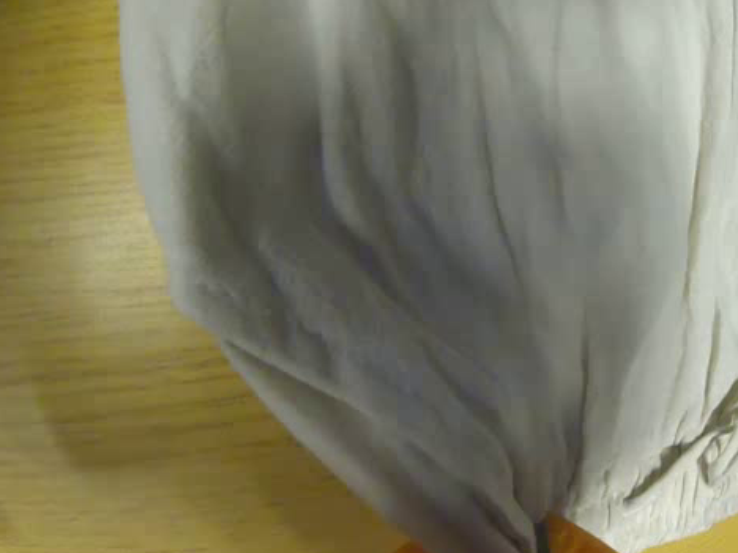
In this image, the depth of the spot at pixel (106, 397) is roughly 12.0 centimetres.
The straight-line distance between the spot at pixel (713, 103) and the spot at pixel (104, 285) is 20.2 centimetres.
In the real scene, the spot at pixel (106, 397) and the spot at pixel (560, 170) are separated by 14.4 centimetres, point to point.
